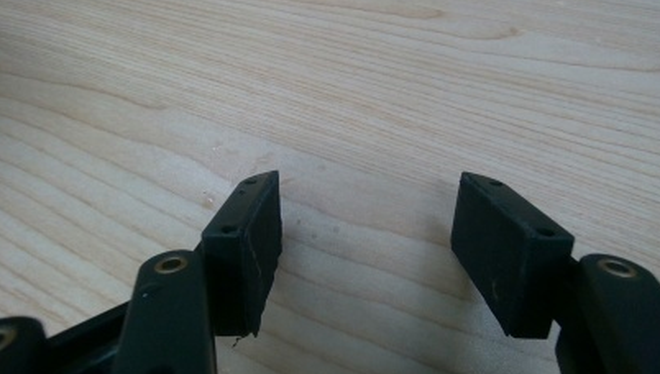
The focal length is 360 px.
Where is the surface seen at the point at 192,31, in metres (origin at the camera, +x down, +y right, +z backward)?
(-0.070, -0.061, -0.160)

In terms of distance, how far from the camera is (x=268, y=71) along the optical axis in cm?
14.7

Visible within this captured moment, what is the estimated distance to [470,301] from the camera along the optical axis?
0.101 m

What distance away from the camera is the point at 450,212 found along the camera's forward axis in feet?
0.377

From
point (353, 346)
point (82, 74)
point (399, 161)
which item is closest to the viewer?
point (353, 346)

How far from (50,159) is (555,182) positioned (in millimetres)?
176

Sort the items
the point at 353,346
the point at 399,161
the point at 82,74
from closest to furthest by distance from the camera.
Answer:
the point at 353,346
the point at 399,161
the point at 82,74

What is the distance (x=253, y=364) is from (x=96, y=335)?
0.141ft

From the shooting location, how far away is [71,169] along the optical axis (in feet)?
0.408

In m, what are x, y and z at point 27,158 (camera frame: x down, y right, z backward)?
(-0.010, -0.108, -0.127)

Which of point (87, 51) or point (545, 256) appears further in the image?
point (87, 51)

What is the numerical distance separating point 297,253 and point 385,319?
0.031m

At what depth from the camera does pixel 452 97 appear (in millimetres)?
139

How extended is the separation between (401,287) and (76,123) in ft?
0.432

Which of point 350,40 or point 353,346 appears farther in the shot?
point 350,40

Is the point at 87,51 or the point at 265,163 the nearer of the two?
the point at 265,163

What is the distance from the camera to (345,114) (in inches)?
5.31

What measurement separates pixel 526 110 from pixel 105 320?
14.5cm

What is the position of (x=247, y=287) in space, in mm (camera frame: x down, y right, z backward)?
(19, -16, -69)

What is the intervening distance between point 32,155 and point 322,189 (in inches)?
4.15

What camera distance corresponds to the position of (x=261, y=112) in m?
0.136

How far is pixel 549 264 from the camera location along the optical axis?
0.214 ft

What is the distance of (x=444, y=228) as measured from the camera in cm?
11.2
